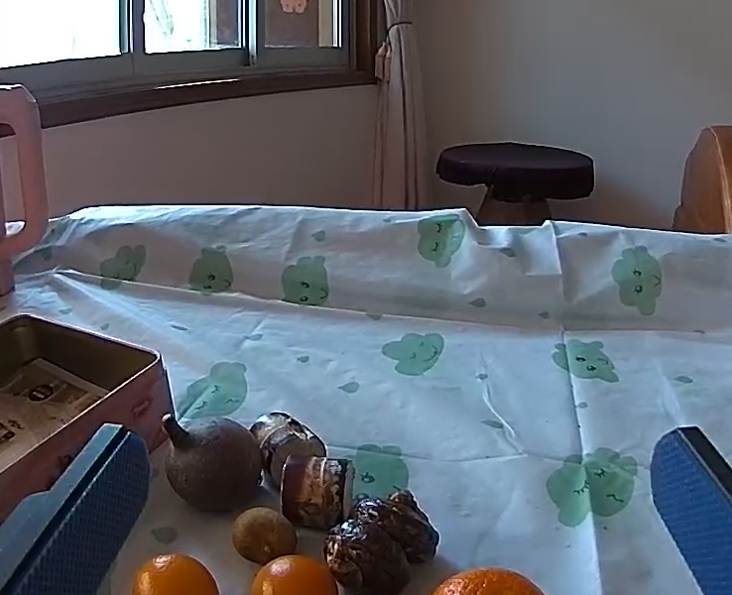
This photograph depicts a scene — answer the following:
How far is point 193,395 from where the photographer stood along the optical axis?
388 millimetres

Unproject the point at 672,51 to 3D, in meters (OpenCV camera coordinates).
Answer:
(1.233, -0.980, 2.081)

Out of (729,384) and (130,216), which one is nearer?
(729,384)

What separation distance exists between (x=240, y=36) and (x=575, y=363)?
184.1 centimetres

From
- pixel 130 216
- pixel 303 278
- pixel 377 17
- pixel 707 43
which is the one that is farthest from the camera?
pixel 377 17

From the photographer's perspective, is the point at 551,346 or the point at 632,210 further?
the point at 632,210

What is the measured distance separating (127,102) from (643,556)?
5.091ft

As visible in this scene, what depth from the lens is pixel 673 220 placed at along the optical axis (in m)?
2.297

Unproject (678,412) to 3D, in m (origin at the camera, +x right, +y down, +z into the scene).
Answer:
(0.200, 0.077, 0.351)

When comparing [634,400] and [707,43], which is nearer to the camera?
[634,400]

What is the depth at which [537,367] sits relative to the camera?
0.417 m

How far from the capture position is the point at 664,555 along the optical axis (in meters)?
0.242

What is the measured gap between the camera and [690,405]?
358 millimetres

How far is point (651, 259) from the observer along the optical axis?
48.3 cm

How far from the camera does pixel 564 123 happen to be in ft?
7.887

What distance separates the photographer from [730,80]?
6.563 feet

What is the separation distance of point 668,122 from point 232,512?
2443 mm

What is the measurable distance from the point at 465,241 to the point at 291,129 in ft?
5.433

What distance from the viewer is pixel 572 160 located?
2.101 metres

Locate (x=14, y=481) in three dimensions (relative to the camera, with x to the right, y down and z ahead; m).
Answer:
(-0.162, 0.087, 0.238)

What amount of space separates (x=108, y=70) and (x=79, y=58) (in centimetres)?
10.2

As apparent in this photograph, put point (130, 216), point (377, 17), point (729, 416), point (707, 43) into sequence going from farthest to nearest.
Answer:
point (377, 17), point (707, 43), point (130, 216), point (729, 416)

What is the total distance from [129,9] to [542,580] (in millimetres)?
1668
